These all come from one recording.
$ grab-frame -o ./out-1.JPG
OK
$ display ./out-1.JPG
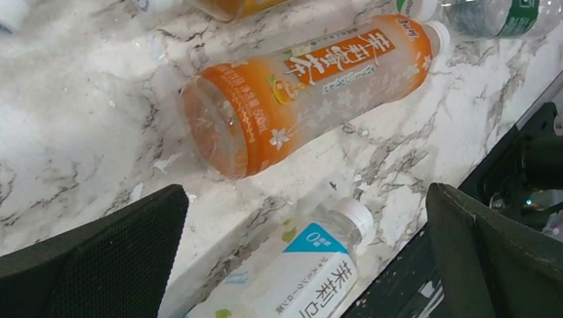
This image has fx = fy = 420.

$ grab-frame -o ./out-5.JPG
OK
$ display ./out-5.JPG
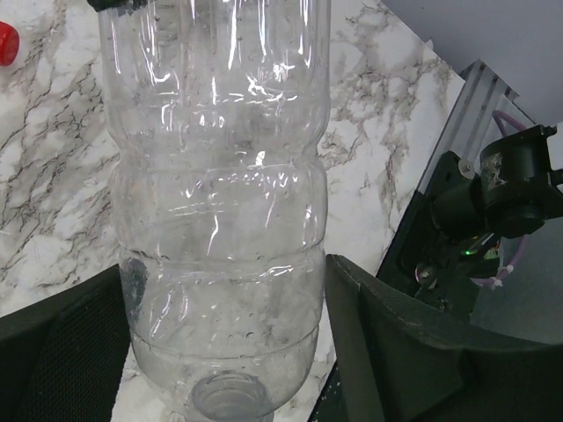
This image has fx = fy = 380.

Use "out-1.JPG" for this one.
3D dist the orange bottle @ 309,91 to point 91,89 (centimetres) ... 11.7
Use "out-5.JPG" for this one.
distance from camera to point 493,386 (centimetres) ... 5.4
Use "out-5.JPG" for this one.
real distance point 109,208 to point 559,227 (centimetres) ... 61.7
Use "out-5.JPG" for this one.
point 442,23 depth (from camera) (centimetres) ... 61.3
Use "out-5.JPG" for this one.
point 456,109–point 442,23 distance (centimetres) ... 14.8
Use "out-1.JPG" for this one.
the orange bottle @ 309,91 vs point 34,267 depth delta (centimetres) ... 15.5
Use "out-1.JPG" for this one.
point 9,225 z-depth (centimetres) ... 22.0
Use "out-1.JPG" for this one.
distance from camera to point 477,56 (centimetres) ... 43.2
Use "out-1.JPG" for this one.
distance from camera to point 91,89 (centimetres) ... 23.7
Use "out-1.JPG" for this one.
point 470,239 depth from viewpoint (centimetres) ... 10.6
